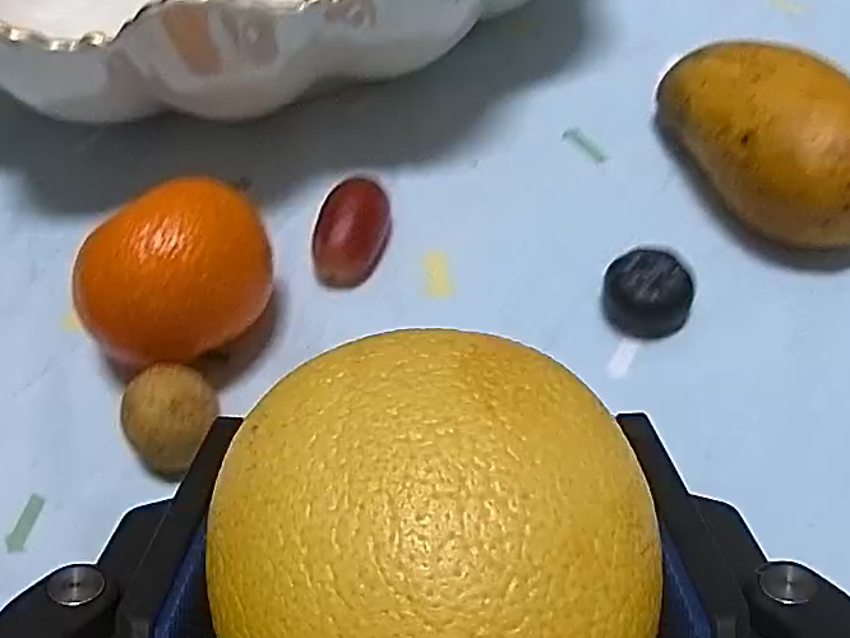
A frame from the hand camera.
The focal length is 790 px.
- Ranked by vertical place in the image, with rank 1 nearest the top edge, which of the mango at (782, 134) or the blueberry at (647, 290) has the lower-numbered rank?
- the mango
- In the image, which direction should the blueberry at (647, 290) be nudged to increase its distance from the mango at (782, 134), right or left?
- left
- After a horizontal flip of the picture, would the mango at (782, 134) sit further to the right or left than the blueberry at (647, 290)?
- left
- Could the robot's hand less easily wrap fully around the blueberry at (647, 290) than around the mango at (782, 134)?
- no
